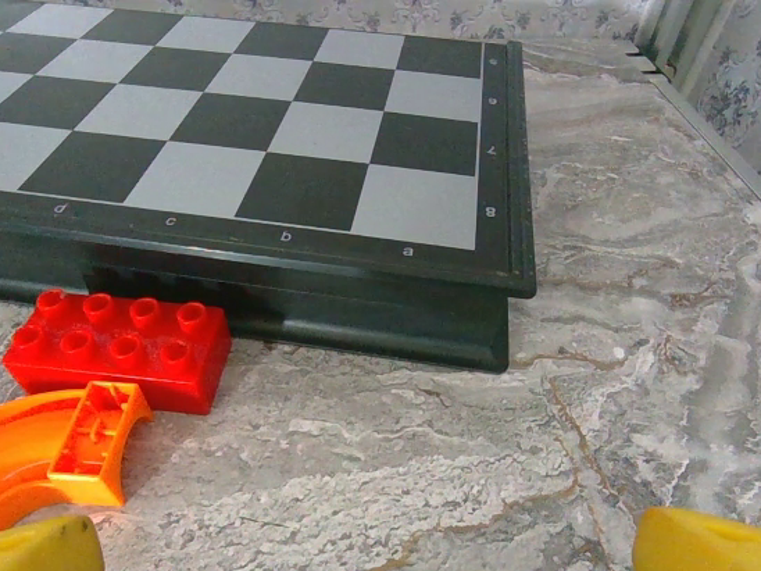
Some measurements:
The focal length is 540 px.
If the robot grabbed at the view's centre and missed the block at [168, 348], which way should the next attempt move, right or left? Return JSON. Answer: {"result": "left"}
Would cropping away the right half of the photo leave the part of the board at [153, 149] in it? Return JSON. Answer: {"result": "yes"}
